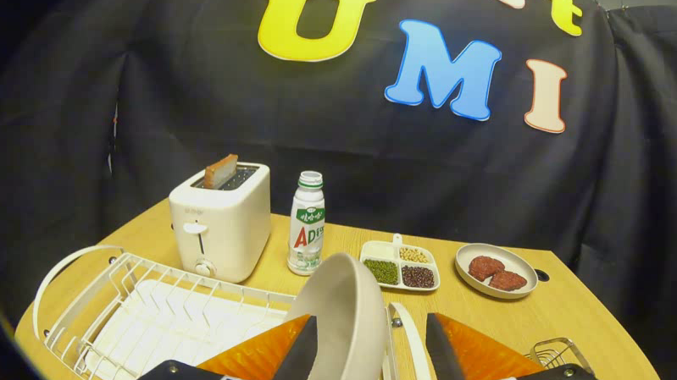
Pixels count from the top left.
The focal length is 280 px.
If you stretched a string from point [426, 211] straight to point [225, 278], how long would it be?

24.4 inches

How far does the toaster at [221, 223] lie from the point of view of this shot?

13.9 inches

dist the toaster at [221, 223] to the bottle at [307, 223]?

5.1 inches

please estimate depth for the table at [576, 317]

13.1 inches

